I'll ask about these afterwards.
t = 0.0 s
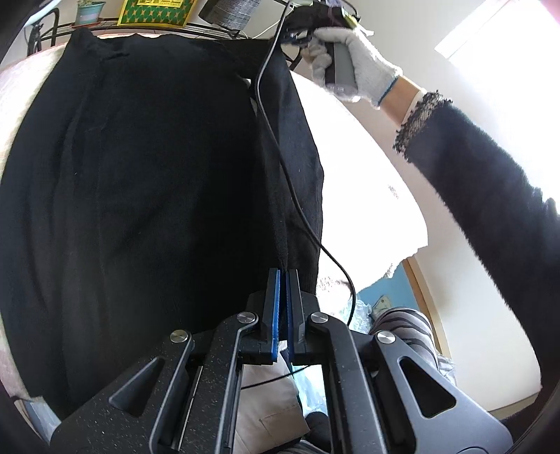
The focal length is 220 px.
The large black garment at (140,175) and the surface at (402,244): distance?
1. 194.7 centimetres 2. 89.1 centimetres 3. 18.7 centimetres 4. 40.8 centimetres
4. 40.8 centimetres
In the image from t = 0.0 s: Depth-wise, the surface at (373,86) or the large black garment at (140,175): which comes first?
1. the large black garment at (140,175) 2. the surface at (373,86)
1. the large black garment at (140,175)
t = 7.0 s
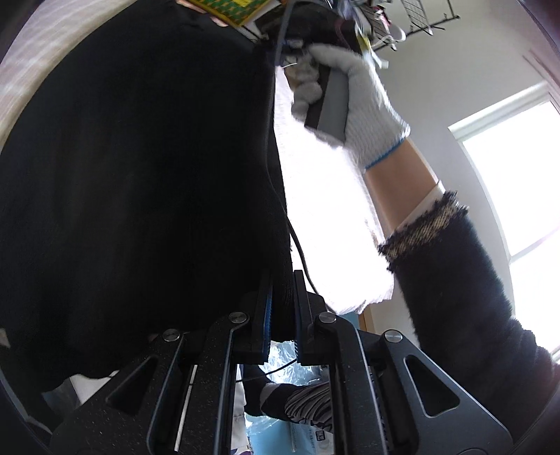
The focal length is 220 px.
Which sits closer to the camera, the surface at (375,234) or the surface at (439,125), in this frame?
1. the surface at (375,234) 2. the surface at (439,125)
1. the surface at (375,234)
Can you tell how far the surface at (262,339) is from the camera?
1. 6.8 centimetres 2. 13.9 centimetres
1. 6.8 centimetres
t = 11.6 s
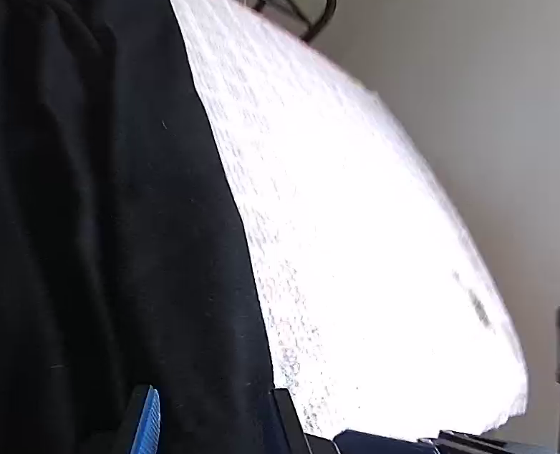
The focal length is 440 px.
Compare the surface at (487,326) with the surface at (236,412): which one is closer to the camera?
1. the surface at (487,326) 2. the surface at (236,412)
2. the surface at (236,412)
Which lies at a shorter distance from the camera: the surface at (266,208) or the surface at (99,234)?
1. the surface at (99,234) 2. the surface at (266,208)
1. the surface at (99,234)
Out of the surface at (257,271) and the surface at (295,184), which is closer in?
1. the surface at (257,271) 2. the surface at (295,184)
1. the surface at (257,271)
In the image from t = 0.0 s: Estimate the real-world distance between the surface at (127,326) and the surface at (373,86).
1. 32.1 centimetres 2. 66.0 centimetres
1. 32.1 centimetres
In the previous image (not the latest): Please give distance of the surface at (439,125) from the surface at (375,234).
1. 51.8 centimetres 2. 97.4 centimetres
2. 97.4 centimetres
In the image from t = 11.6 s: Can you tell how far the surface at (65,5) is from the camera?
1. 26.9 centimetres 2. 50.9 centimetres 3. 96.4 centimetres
1. 26.9 centimetres
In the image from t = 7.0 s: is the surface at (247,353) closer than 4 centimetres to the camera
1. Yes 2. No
2. No
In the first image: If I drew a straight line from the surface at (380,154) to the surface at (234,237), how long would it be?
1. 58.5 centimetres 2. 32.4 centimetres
1. 58.5 centimetres
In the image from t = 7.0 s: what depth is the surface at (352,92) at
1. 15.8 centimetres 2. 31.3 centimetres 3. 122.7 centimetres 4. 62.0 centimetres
1. 15.8 centimetres
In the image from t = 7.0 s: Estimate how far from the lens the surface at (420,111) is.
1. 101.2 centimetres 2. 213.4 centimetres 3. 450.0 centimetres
1. 101.2 centimetres
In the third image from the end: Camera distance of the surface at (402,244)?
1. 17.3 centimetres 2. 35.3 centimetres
2. 35.3 centimetres
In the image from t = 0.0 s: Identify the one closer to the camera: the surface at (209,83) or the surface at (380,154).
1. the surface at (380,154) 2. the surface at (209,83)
2. the surface at (209,83)
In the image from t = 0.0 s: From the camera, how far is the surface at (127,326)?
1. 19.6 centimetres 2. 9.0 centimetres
2. 9.0 centimetres
